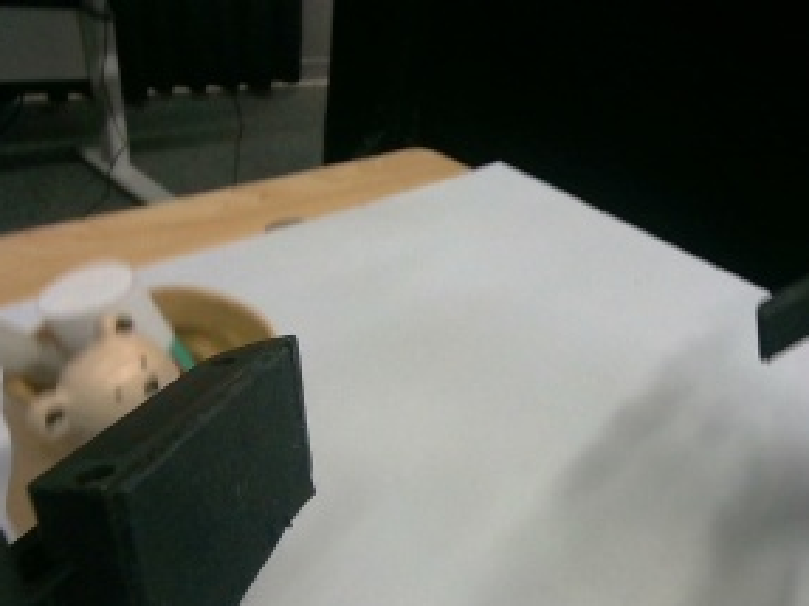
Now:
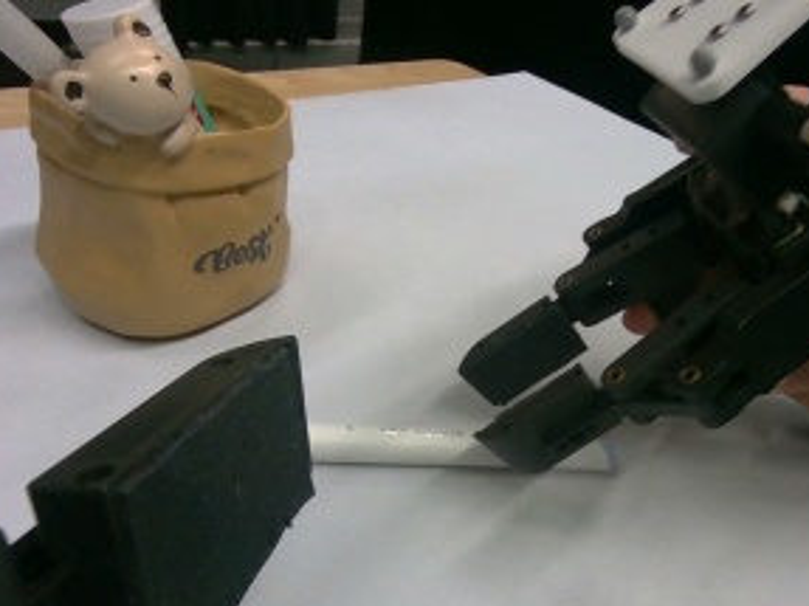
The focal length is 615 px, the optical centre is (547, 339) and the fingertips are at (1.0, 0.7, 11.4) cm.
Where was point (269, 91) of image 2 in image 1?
[247, 307]
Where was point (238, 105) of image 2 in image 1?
[219, 324]
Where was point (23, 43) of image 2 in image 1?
[1, 346]
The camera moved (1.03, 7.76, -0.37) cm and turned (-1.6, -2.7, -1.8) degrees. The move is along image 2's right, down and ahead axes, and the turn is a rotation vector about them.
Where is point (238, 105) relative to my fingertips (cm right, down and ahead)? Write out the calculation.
Same point in image 1: (219, 324)
Lens distortion: small
Corrected for the turn = (219, 324) rotated by (1.6, 2.7, 1.8) degrees = (256, 298)
Disparity in y = 298 - 105 = 193 px
Pixels from centre = 298 - 339 = -41 px
Depth = (focal length * move down - pixels from centre * move ahead) / disparity = (615 * 7.76 - (-41) * (-0.37)) / 193 = (4772.4 - 15.17) / 193 = 4757.23 / 193 = 24.6 cm
Right of the camera = (x - centre x) * depth / focal length = (238 - 547) * 24.6 / 615 = -12.4 cm
Down from the camera = (y - centre y) * depth / focal length = (105 - 339) * 24.6 / 615 = -9.4 cm
From the fingertips = (right, down, depth) - fingertips = (-12.4, -9.4, 24.6) - (1.0, 0.7, 11.4) = (-13.4, -10.1, 13.2) cm
Is that point where the fingertips would close? no
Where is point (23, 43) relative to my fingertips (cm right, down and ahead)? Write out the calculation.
Same point in image 1: (1, 346)
Lens distortion: small
Corrected for the turn = (1, 346) rotated by (1.6, 2.7, 1.8) degrees = (51, 313)
Disparity in y = 313 - 43 = 270 px
Pixels from centre = 313 - 339 = -26 px
Depth = (focal length * move down - pixels from centre * move ahead) / disparity = (615 * 7.76 - (-26) * (-0.37)) / 270 = (4772.4 - 9.62) / 270 = 4762.78 / 270 = 17.6 cm
Right of the camera = (x - centre x) * depth / focal length = (23 - 547) * 17.6 / 615 = -15.0 cm
Down from the camera = (y - centre y) * depth / focal length = (43 - 339) * 17.6 / 615 = -8.5 cm
From the fingertips = (right, down, depth) - fingertips = (-15.0, -8.5, 17.6) - (1.0, 0.7, 11.4) = (-16.0, -9.2, 6.2) cm
Is that point where the fingertips would close? no
